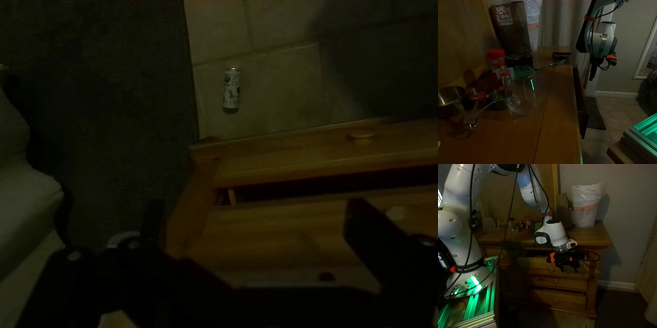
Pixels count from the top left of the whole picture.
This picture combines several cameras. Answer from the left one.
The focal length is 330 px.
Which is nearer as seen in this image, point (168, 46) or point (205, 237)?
point (205, 237)

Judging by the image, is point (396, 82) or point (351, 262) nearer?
point (351, 262)

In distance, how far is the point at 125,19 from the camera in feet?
2.528

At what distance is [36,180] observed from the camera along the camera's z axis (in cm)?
89.0

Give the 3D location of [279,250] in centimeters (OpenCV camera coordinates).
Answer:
(7.4, 10.7, 41.8)

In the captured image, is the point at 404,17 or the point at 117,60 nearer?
the point at 404,17

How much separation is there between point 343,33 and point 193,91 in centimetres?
34.8

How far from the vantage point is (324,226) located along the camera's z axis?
445mm

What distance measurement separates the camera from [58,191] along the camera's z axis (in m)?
0.932

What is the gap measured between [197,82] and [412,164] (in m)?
0.482

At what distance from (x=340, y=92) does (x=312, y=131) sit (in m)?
0.125

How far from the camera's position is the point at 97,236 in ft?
3.445

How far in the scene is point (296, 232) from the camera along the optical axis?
44.8 cm

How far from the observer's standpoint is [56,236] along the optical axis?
3.132ft

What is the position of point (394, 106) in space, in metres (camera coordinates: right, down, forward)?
(0.380, -0.125, 0.761)

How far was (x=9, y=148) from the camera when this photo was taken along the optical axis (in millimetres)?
842

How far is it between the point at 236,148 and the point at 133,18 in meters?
0.391
